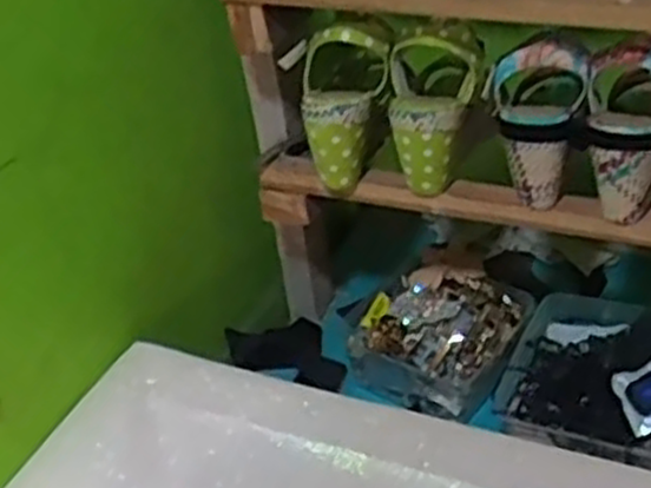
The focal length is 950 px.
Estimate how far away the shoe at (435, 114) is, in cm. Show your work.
Edge pixels: (438, 20), (431, 197)
Actual size parallel to the image plane ≈ 15.4 cm
Size in the image = √((438 − 431)² + (197 − 20)²) = 177 px
Depth = focal length × actual size ÷ size in the image = 950 × 15.4 ÷ 177 = 82.7 cm
